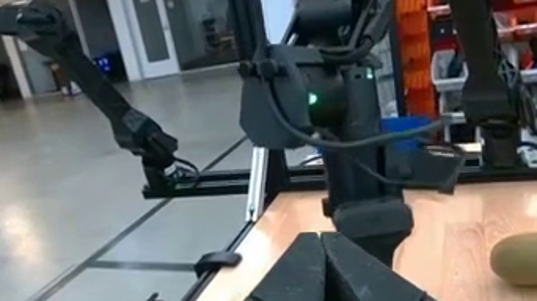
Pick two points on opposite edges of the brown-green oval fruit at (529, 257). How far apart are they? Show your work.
Actual span: about 5.3 cm
Endpoints: (529, 232), (529, 286)
Apparent span = 286 - 232 = 54 px
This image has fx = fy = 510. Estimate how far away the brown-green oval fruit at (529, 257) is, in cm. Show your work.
Distance = focal length * actual span / apparent span = 510 * 5.3 / 54 = 50.1 cm
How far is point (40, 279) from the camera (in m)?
2.637
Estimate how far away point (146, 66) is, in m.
5.458
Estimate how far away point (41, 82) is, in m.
5.408
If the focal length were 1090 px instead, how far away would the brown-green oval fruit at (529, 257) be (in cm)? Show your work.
Distance = focal length * actual span / apparent span = 1090 * 5.3 / 54 = 107.0 cm
